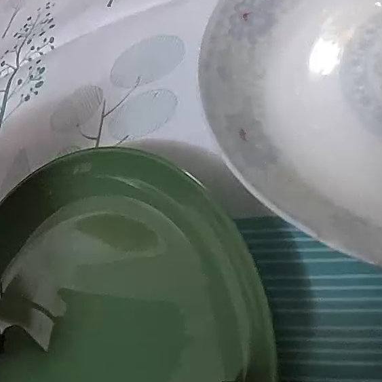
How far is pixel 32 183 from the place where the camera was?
186 mm

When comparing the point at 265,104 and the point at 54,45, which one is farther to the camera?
the point at 54,45

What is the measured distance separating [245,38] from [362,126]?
5.9 centimetres

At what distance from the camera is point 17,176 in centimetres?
22.7

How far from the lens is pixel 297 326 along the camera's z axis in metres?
0.125

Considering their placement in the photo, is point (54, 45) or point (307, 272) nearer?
point (307, 272)

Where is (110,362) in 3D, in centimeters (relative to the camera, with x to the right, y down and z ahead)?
(-3.3, 6.4, 14.8)

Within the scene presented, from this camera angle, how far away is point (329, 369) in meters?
0.115

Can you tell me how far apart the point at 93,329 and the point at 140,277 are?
3.1 cm

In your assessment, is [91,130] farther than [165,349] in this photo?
Yes

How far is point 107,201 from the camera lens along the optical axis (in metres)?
0.172

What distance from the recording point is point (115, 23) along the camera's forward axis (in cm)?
24.1

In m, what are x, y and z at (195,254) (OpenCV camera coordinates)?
(0.002, 0.022, 0.143)

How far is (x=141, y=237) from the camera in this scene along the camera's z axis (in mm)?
158

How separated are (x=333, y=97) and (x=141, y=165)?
7.7 cm

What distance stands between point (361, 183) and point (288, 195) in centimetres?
3.2

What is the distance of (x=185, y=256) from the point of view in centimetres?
14.5
